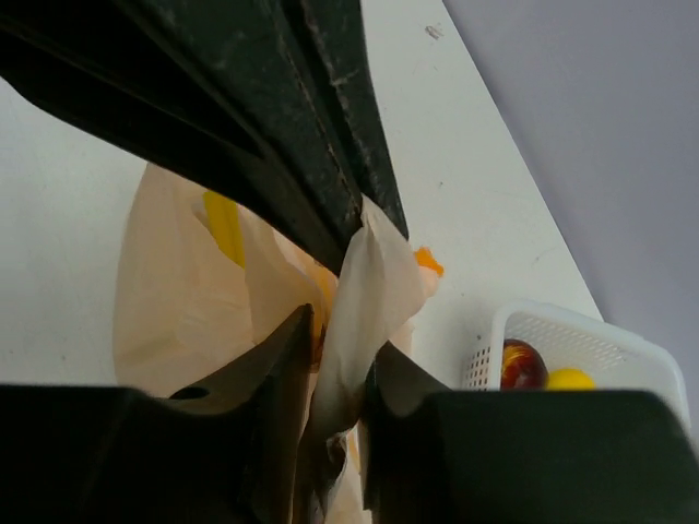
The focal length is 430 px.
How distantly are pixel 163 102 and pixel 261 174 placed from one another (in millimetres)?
18

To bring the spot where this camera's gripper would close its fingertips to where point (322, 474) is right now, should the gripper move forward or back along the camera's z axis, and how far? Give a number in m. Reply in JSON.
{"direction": "back", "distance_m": 0.043}

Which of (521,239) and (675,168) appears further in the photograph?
(521,239)

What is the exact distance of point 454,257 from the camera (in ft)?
1.793

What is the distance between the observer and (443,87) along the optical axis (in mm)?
631

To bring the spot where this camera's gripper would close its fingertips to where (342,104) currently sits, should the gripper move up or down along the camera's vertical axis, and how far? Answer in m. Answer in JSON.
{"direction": "up", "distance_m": 0.040}

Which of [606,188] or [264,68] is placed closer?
[264,68]

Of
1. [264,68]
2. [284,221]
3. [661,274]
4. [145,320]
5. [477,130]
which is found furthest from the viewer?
[477,130]

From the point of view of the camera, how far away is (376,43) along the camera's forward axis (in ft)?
1.993

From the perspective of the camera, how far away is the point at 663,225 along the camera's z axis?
0.524 metres

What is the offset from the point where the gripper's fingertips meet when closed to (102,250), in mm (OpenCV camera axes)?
(-227, -33, 249)

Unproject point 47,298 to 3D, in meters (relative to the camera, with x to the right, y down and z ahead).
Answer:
(-0.265, 0.027, 0.371)

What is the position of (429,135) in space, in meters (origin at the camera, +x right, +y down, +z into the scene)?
(0.111, -0.184, 0.592)

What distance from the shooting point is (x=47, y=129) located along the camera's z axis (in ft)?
1.351

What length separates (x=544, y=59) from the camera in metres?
0.586

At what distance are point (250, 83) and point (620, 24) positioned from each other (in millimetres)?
614

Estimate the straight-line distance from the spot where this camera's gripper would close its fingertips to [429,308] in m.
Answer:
0.378

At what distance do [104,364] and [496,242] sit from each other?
0.479m

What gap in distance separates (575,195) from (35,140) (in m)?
0.659

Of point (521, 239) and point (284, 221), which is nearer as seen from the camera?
point (284, 221)

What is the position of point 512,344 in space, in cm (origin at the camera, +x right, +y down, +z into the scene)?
(17.3, 8.1, 45.3)

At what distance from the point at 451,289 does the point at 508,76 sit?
354 mm

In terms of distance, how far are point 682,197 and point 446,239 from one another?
27.6 centimetres

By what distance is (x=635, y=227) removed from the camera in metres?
0.553

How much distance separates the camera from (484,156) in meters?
0.619

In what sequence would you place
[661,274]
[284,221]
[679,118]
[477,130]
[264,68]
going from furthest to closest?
[477,130] > [661,274] > [679,118] > [284,221] > [264,68]

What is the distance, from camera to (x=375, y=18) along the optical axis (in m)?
0.622
